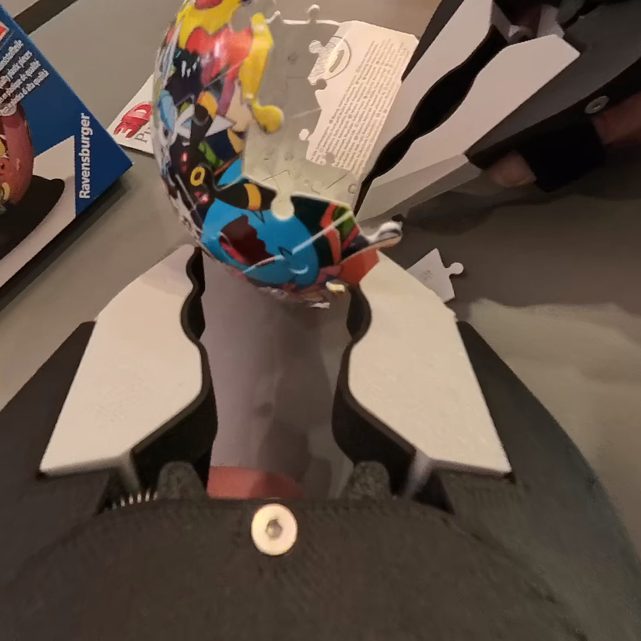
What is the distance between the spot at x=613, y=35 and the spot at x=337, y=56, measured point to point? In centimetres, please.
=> 17.8
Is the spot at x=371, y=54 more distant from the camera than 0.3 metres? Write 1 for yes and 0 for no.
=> 0
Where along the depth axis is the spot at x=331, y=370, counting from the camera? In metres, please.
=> 0.170
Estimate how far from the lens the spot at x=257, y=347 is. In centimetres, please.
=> 17.5
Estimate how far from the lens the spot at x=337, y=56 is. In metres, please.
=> 0.235
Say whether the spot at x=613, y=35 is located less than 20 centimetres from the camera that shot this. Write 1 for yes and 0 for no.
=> 1
